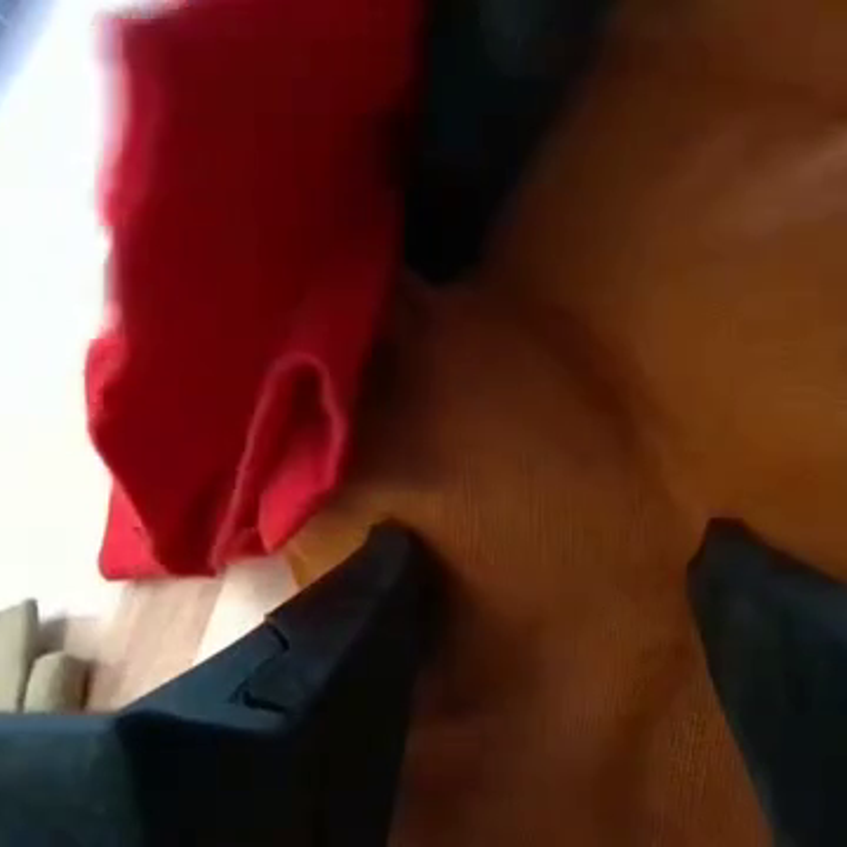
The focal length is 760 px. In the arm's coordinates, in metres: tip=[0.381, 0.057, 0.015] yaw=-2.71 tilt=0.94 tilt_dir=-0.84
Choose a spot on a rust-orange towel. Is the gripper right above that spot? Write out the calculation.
Rust-orange towel: at (763, 401)
Where the gripper would land: (557, 565)
Offset right in the picture ≈ 0.032 m
Offset up in the picture ≈ 0.019 m
Picture right, in the arm's axes = (cos(yaw), sin(yaw)) = (cos(-2.71), sin(-2.71)) = (-0.908, -0.418)
Picture up, in the arm's axes = (-sin(yaw), cos(yaw)) = (0.418, -0.908)
Move = offset right · picture right + offset up · picture up = 0.032 · (-0.908, -0.418) + 0.019 · (0.418, -0.908) = (-0.021, -0.031) m
New position = tip + move = (0.381, 0.057) + (-0.021, -0.031) = (0.360, 0.026) m
Distance to move = √((-0.021)² + (-0.031)²) = 0.037 m
Lined up (within 0.02 m)? 0.037 ≥ 0.02, so no
